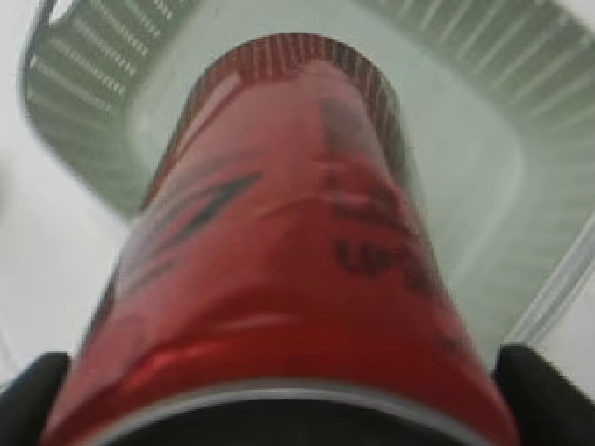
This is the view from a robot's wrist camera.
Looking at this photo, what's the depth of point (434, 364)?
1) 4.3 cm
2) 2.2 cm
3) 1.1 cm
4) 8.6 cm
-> 4)
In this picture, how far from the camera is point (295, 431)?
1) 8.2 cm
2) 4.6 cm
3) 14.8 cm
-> 1)
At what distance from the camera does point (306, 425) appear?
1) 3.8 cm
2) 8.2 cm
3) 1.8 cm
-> 2)
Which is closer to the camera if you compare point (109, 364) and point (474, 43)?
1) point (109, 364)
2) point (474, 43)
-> 1)
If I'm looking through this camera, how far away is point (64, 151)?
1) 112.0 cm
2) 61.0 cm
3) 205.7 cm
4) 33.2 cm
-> 4)
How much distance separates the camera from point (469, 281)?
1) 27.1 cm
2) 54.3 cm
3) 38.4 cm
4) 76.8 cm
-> 3)
